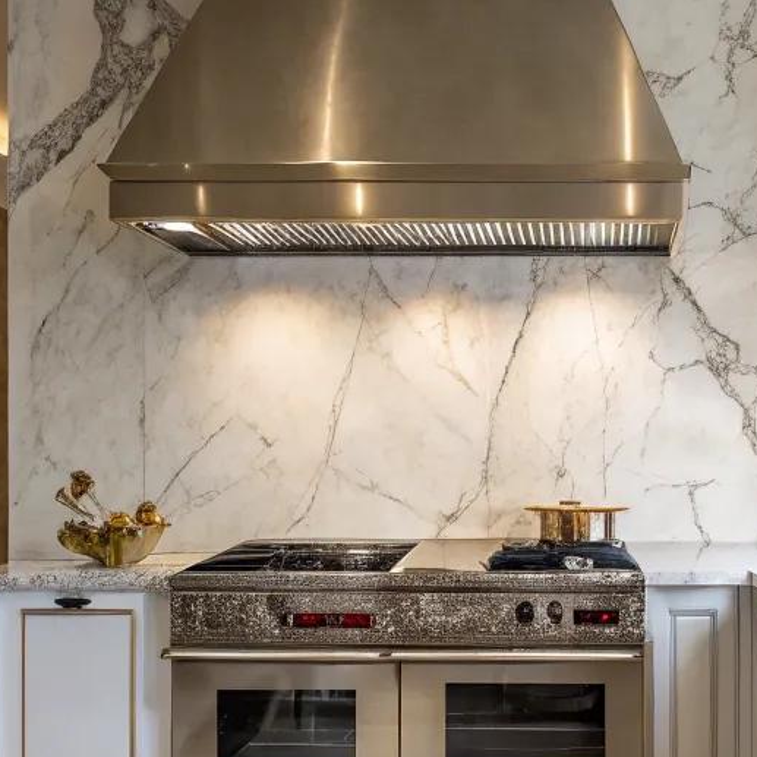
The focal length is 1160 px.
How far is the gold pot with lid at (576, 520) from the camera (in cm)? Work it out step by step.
Opposite edges: (524, 512), (628, 512)
Physical size ≈ 29.1 cm
Size in the image = 628 − 524 = 104 px
Distance from the camera = focal length × physical size / size in the image = 1160 × 29.1 / 104 = 324.6 cm
